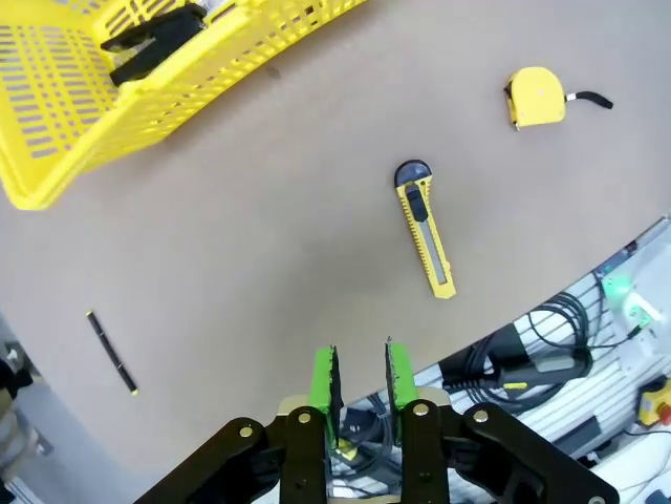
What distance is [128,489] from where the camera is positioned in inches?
76.26

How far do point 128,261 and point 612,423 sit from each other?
925 millimetres

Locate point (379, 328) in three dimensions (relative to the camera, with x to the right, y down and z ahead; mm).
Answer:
(50, 79, 409)

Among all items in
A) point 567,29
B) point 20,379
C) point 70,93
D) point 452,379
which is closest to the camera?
point 70,93

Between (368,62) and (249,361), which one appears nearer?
(368,62)

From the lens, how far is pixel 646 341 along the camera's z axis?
0.49 metres

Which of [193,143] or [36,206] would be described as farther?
[193,143]

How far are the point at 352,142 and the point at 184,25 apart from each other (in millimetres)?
207

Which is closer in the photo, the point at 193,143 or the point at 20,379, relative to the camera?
the point at 193,143

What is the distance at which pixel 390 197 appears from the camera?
36.8 cm

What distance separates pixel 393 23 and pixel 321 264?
25.6 centimetres

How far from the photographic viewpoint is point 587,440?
0.58 meters

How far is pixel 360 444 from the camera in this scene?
0.61 metres

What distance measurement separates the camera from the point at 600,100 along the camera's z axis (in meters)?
0.30

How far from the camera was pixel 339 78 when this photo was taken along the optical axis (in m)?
0.34

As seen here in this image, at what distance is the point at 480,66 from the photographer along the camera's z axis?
1.058ft

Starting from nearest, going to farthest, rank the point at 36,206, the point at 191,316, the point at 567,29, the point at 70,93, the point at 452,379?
the point at 36,206 < the point at 70,93 < the point at 567,29 < the point at 191,316 < the point at 452,379

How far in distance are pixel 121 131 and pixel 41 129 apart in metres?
0.10

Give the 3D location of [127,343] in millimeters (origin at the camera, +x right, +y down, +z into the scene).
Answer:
(-278, 118, 451)

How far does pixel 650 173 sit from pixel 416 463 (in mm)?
457

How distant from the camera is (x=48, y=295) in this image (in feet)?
1.47

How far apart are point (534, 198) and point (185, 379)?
0.47 metres

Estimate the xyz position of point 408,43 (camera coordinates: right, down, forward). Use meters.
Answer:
(0.072, -0.205, 0.324)
